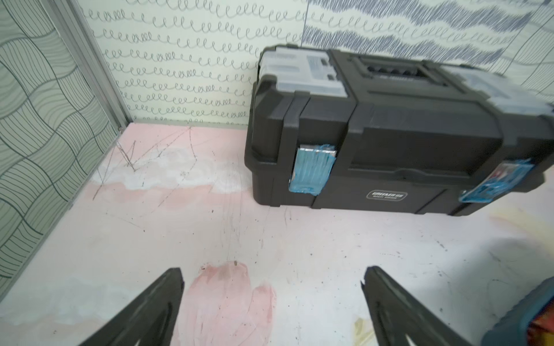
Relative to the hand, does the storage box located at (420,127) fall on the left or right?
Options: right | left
right
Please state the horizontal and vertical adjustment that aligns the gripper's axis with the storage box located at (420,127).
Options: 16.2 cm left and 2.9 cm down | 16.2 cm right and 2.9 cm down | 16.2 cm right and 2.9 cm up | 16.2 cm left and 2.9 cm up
16.2 cm right and 2.9 cm up
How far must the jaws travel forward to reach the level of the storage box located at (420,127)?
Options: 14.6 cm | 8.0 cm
14.6 cm
